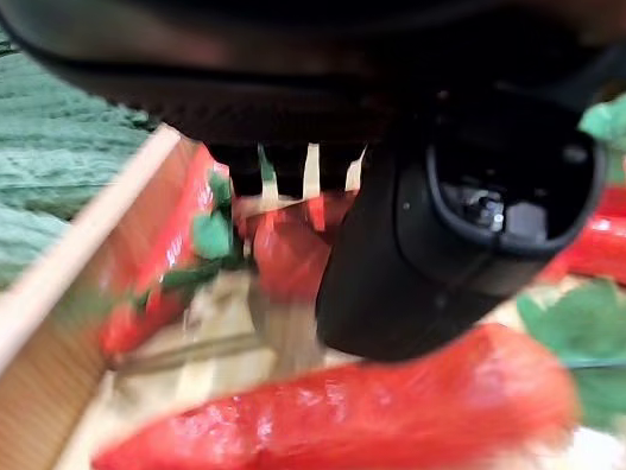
What's the range from the camera to the spot at pixel (611, 275) in cm? Number only. 14.8
What's the range from the camera to the spot at pixel (362, 134) in cm? Number only. 6.5
What's the range from the camera to the spot at pixel (472, 423) in cm? Number only. 9.9
